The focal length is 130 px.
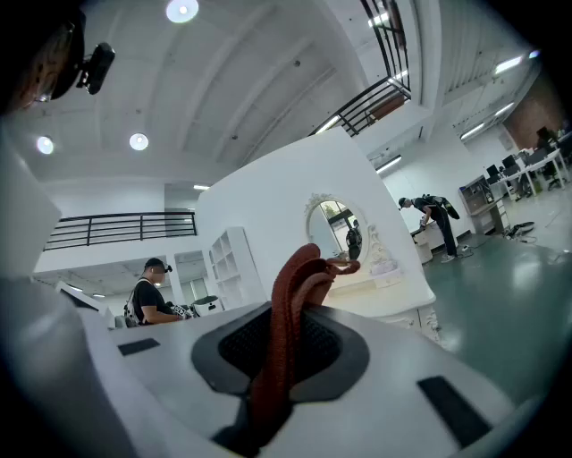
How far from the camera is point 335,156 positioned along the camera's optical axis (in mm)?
976

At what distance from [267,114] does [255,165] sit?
357.6cm

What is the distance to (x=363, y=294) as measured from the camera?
0.775m

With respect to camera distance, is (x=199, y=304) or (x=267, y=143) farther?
(x=267, y=143)

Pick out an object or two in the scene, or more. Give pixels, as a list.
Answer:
- red cloth [304, 268]

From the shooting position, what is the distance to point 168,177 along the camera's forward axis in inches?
132.18

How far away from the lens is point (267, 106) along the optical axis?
11.078 feet

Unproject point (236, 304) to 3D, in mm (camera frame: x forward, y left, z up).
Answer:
(1796, 726, -1084)

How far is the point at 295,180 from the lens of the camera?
1.235 m

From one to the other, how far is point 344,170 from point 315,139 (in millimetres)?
434

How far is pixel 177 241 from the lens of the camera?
9.400 ft

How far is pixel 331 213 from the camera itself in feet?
3.451

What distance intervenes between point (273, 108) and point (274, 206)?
423.5 cm

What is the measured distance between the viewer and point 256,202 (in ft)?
5.303

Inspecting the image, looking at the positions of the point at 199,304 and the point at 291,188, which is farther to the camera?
the point at 199,304

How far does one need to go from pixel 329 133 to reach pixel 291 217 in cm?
83.8

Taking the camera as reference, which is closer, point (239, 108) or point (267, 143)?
point (239, 108)

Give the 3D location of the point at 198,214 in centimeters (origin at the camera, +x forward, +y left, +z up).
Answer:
(318.2, 227.1, 44.9)
